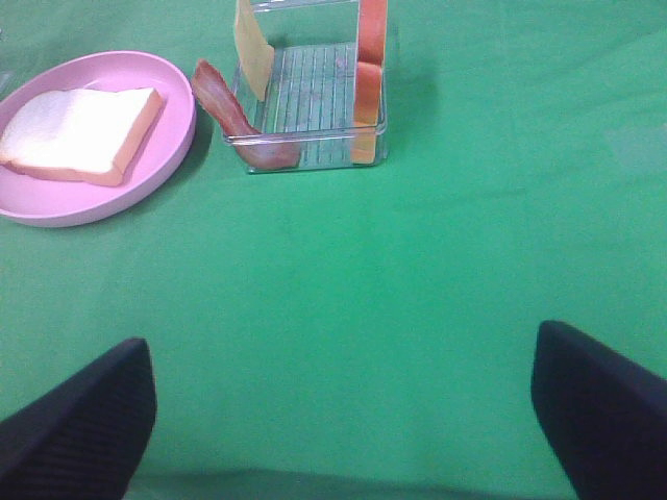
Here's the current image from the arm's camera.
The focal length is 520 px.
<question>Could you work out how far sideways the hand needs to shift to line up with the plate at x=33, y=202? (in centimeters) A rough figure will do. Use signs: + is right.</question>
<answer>-25</answer>
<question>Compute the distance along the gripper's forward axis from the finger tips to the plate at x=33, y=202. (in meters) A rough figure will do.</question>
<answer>0.33</answer>
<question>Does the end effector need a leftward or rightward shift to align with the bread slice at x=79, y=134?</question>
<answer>left</answer>
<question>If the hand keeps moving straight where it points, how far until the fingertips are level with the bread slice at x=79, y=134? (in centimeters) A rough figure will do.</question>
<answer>35</answer>
